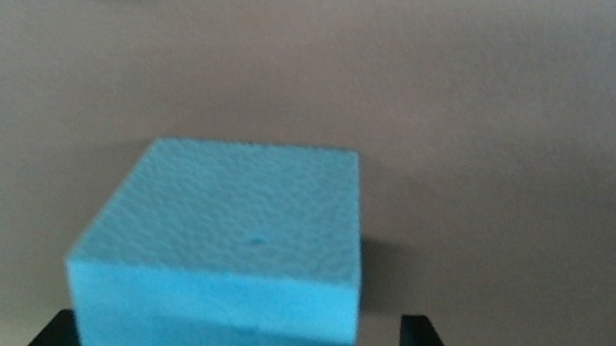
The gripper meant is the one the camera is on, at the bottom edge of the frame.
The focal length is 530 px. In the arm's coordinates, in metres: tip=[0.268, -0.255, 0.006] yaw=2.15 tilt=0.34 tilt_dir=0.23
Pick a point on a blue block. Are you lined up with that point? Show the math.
Blue block: pixel (219, 287)
Going straight down, the gripper lands at: (253, 303)
Offset right in the image ≈ 0.005 m, ignoring height (the point only appears left of the landing spot because of the viewpoint)
Offset up in the image ≈ 0.057 m
Image right, in the arm's axes = (cos(yaw), sin(yaw)) = (cos(2.15), sin(2.15)) = (-0.547, 0.837)
Image up, in the arm's axes = (-sin(yaw), cos(yaw)) = (-0.837, -0.547)
Move = offset right * image right + offset up * image up = 0.005 * (-0.547, 0.837) + 0.057 * (-0.837, -0.547) = (-0.050, -0.027) m
Goal = tip + move = (0.268, -0.255) + (-0.050, -0.027) = (0.218, -0.282) m
Length of the move = sqrt((-0.050)^2 + (-0.027)^2) = 0.057 m
Lined up (within 0.02 m)? 0.057 >= 0.02, so no
